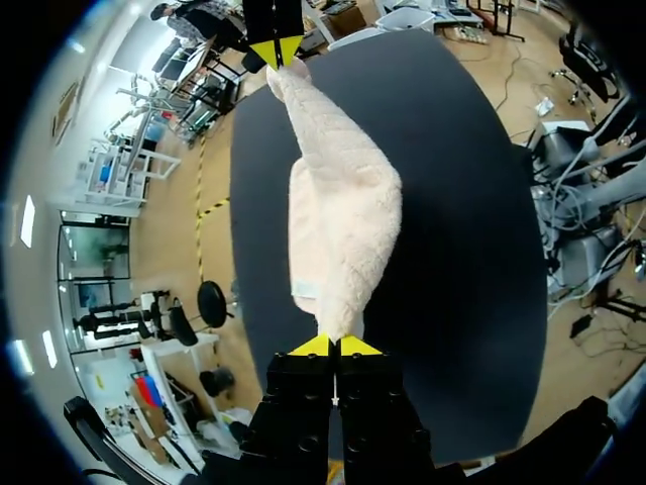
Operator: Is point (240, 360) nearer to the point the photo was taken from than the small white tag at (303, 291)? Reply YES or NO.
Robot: NO.
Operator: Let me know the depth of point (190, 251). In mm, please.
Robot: I'd estimate 1810 millimetres.
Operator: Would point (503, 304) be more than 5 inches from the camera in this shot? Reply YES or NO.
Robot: YES.
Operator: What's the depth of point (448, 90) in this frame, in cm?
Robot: I'd estimate 30.6 centimetres.
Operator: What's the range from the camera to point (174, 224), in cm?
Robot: About 199.7 centimetres.
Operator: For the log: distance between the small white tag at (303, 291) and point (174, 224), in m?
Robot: About 2.409 metres apart.
